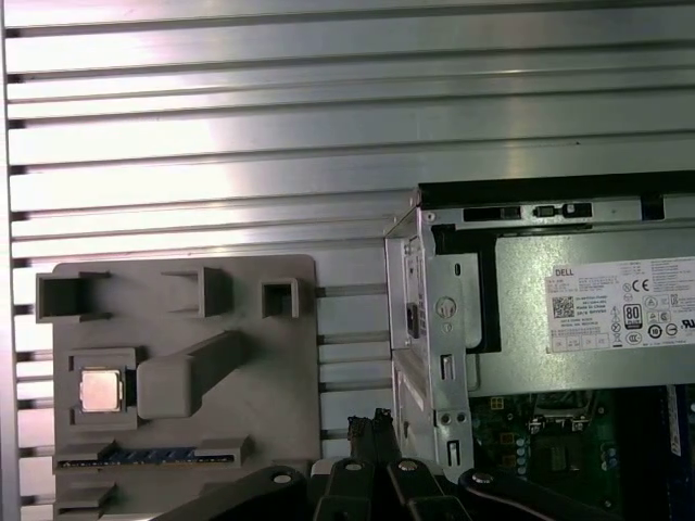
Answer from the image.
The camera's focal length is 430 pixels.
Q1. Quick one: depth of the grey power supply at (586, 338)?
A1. Looks like 20.7 cm.

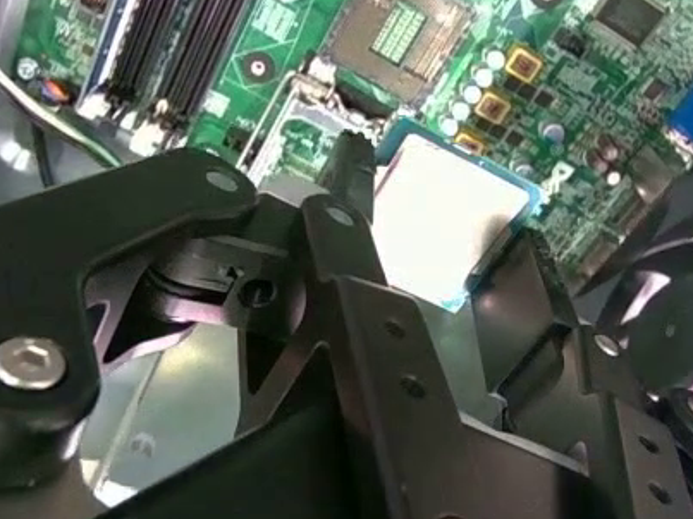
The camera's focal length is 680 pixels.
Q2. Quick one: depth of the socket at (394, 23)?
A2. Looks like 24.0 cm.

